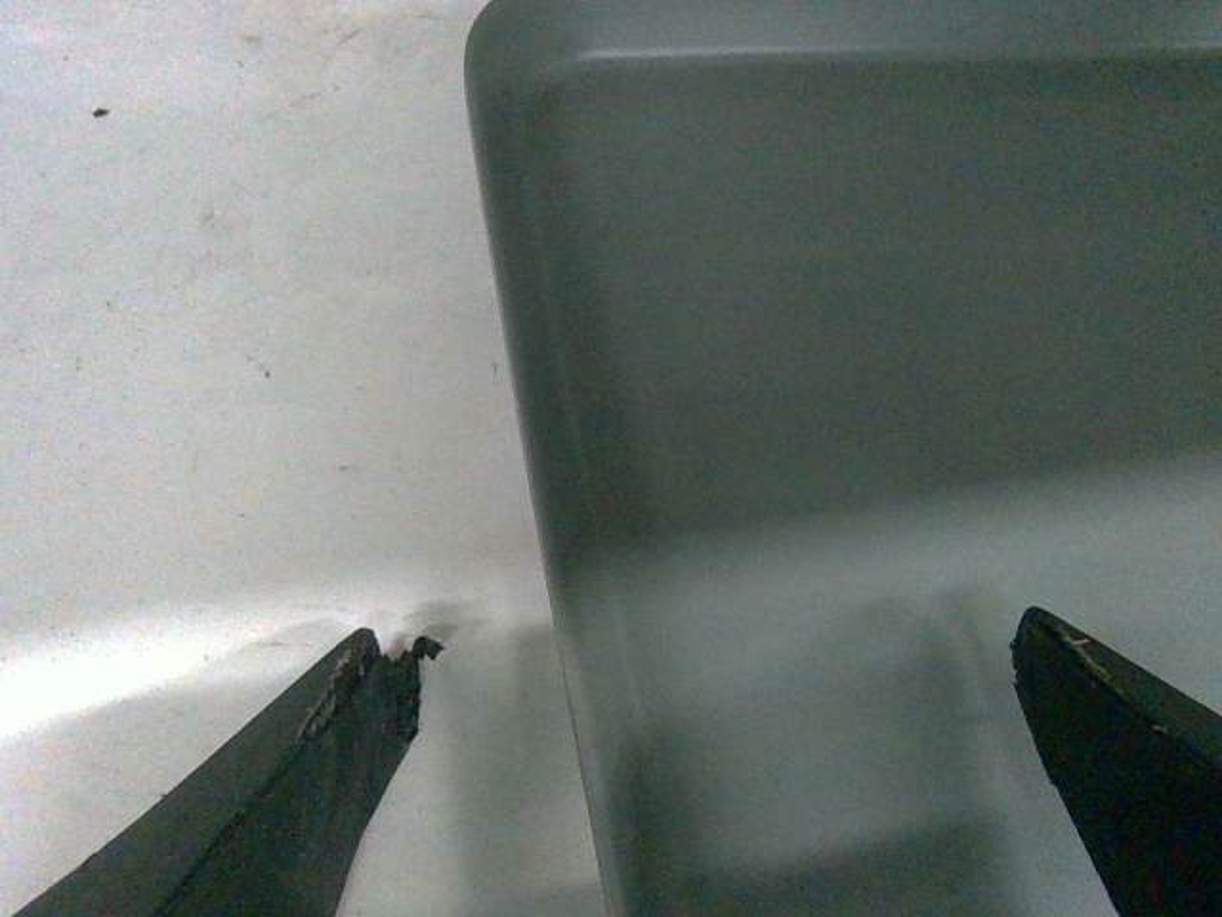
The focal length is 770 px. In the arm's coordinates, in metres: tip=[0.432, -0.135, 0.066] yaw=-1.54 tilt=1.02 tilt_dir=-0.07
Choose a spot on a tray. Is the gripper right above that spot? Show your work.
Tray: at (860, 381)
Going straight down, the gripper lands at: (669, 664)
Gap right in the picture ≈ 0.038 m
Gap up in the picture ≈ 0.051 m
Picture right, in the arm's axes = (cos(yaw), sin(yaw)) = (cos(-1.54), sin(-1.54)) = (0.031, -1.000)
Picture up, in the arm's axes = (-sin(yaw), cos(yaw)) = (1.000, 0.031)
Move = gap right × picture right + gap up × picture up = 0.038 × (0.031, -1.000) + 0.051 × (1.000, 0.031) = (0.052, -0.036) m
Target = tip + move = (0.432, -0.135) + (0.052, -0.036) = (0.484, -0.171) m
Length of the move = √(0.052² + (-0.036)²) = 0.063 m
Lined up (within 0.02 m)? 0.063 ≥ 0.02, so no
